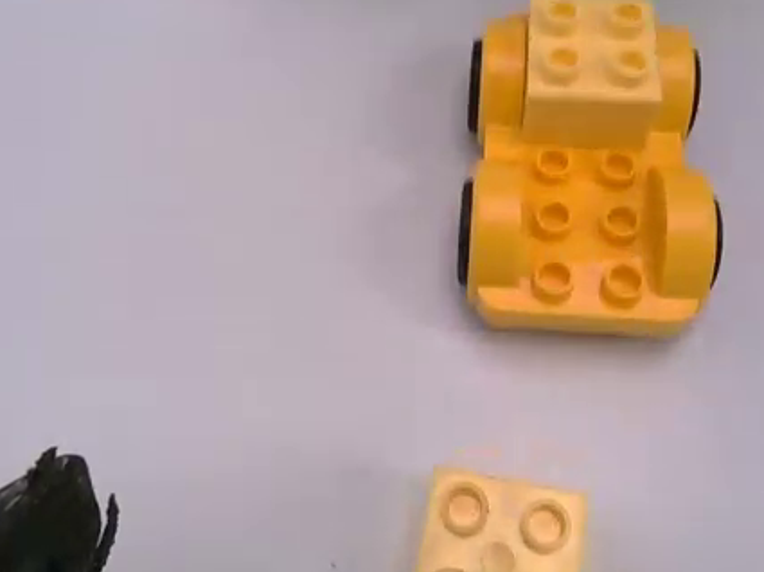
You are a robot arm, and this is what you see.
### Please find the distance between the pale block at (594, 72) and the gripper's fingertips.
approx 0.112 m

